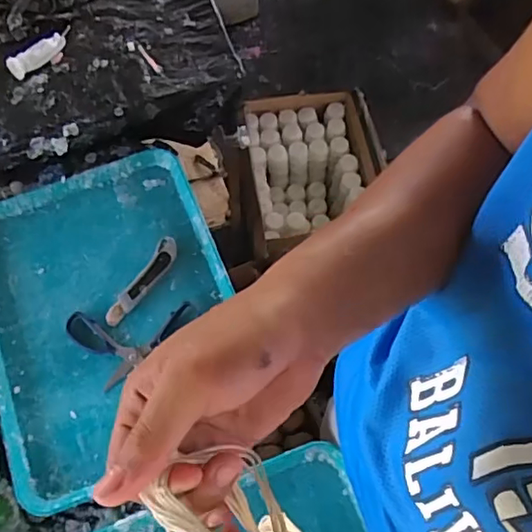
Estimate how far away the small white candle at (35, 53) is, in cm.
85.4
